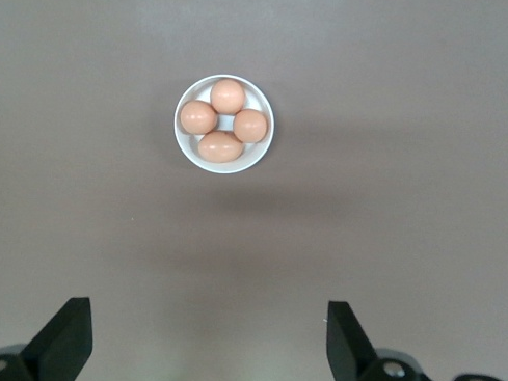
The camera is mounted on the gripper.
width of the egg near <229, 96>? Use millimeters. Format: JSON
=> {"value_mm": 39}
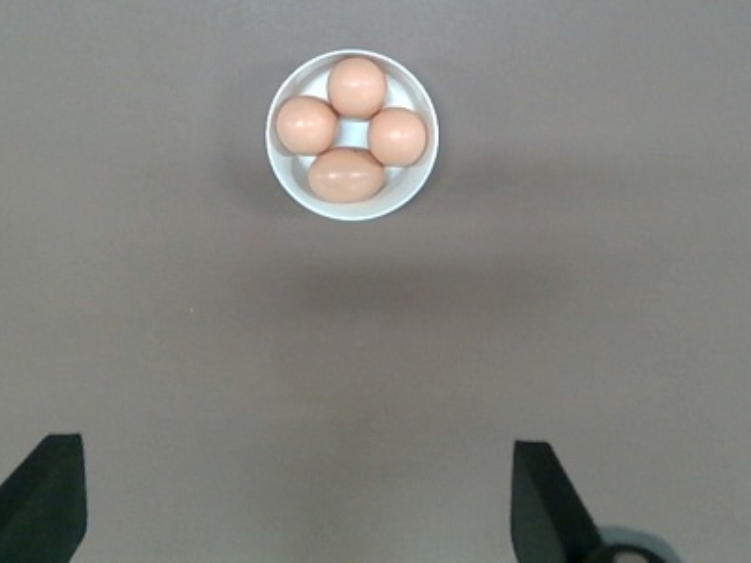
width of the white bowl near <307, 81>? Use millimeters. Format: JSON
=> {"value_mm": 121}
